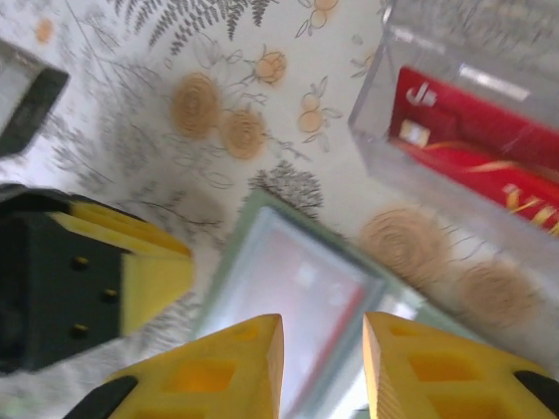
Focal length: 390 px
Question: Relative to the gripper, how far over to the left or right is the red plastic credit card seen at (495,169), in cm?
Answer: Probably 5.9 centimeters right.

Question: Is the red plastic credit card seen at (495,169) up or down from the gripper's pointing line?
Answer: Move up.

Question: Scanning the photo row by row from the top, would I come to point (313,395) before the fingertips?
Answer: No.

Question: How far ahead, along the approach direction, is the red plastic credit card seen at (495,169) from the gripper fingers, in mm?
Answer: 51 millimeters.

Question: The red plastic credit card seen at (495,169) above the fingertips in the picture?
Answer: Yes.

